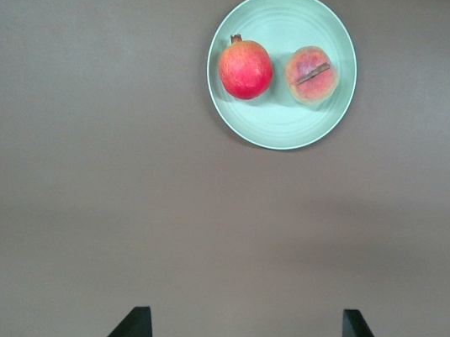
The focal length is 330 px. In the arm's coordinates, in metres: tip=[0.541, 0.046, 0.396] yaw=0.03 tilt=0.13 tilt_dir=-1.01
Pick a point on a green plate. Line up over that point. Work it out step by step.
Green plate: at (283, 124)
Where the gripper would land: (247, 181)
Error right in the picture ≈ 0.061 m
Error up in the picture ≈ 0.092 m
Picture right, in the arm's axes = (cos(yaw), sin(yaw)) = (cos(0.03), sin(0.03)) = (1.000, 0.030)
Picture up, in the arm's axes = (-sin(yaw), cos(yaw)) = (-0.030, 1.000)
Move = error right × picture right + error up × picture up = 0.061 × (1.000, 0.030) + 0.092 × (-0.030, 1.000) = (0.058, 0.094) m
Goal = tip + move = (0.541, 0.046) + (0.058, 0.094) = (0.599, 0.140) m
Distance to move = √(0.058² + 0.094²) = 0.110 m
Lined up before moving (within 0.02 m)? 0.110 ≥ 0.02, so no
